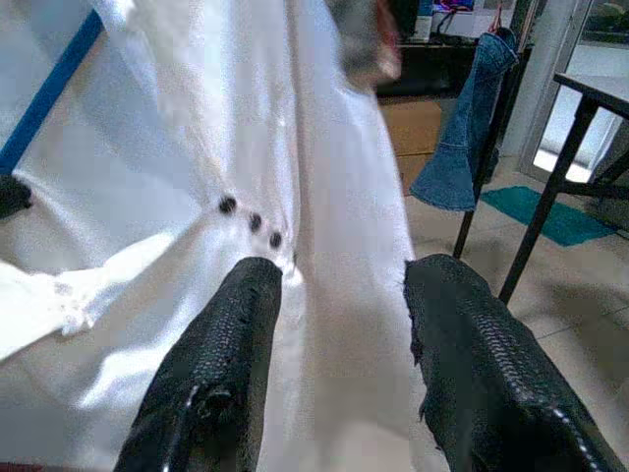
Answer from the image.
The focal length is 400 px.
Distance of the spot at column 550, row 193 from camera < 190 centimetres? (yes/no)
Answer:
yes
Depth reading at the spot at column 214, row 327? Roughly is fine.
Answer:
I'd estimate 7 centimetres.
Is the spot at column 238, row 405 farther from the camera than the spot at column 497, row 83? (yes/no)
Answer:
no
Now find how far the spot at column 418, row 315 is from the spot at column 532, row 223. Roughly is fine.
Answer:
It's about 98 centimetres.
